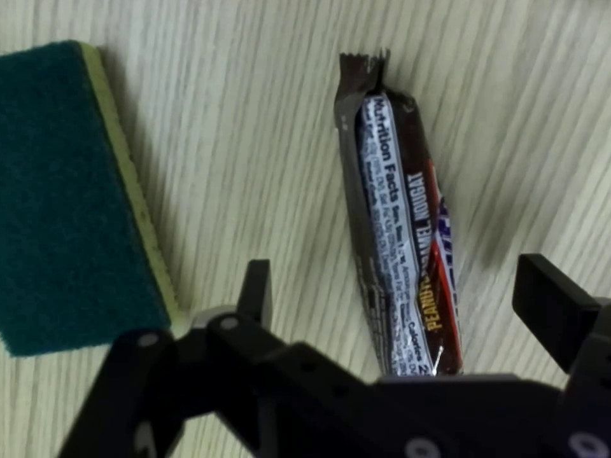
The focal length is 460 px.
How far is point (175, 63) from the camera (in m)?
0.167
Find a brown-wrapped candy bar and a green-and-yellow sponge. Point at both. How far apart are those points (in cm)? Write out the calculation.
Brown-wrapped candy bar: at (391, 222), depth ≈ 15.0 cm
Green-and-yellow sponge: at (28, 204), depth ≈ 16.6 cm
Offset in the image plane ≈ 12.7 cm
Depth offset = 16.6 − 15.0 = 1.6 cm
Distance = √(offset in the image plane² + depth offset²) = √(12.7² + 1.6²) = 12.8 cm
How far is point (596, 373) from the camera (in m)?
0.085
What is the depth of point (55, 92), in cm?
15.5
